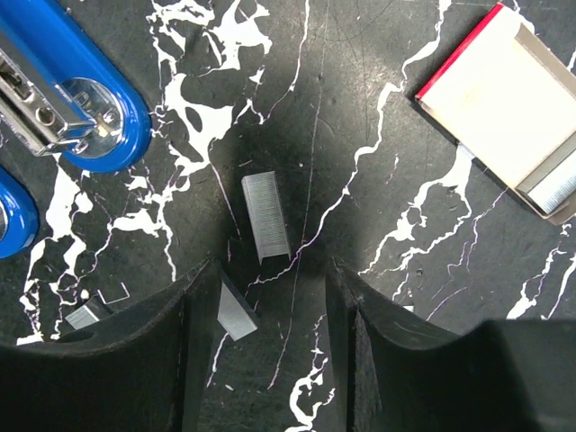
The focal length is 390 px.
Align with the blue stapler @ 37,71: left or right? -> With respect to the fingers, the blue stapler @ 37,71 is located on the left.
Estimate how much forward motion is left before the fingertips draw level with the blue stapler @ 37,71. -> To be level with the blue stapler @ 37,71, the gripper must still advance 3.0 cm.
